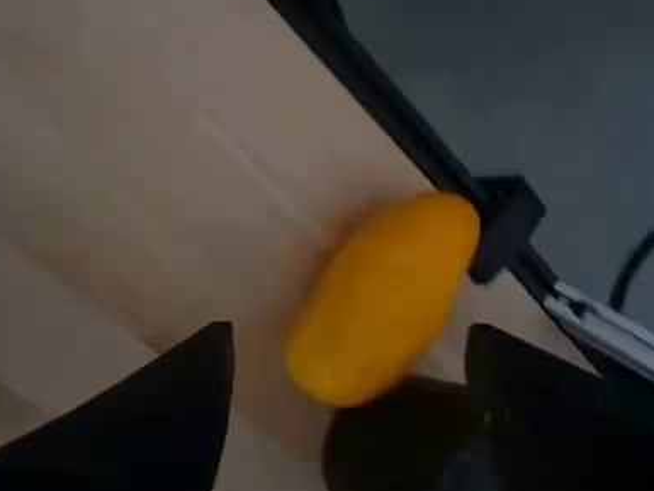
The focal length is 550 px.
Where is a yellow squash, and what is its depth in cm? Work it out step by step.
Location: (377, 310)
Opposite edges: (317, 398), (453, 195)
Size in pixels = sqrt((453 - 317)^2 + (398 - 195)^2) = 244 px
Real size ≈ 11.0 cm
Distance from the camera = focal length * real size / size in pixels = 550 * 11.0 / 244 = 24.8 cm
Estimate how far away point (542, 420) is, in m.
0.081
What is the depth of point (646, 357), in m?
0.311
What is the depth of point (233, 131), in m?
0.245
